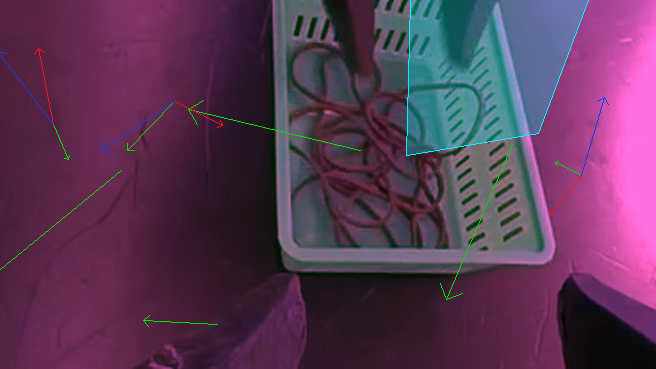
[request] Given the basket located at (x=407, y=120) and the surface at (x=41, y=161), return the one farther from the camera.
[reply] the basket located at (x=407, y=120)
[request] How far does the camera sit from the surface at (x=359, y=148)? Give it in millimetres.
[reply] about 293mm
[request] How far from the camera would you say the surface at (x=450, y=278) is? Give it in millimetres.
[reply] about 278mm
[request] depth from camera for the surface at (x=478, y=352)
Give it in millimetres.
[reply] about 266mm
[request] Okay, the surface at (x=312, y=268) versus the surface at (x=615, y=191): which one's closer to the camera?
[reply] the surface at (x=312, y=268)
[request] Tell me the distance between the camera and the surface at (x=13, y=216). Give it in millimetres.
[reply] about 242mm
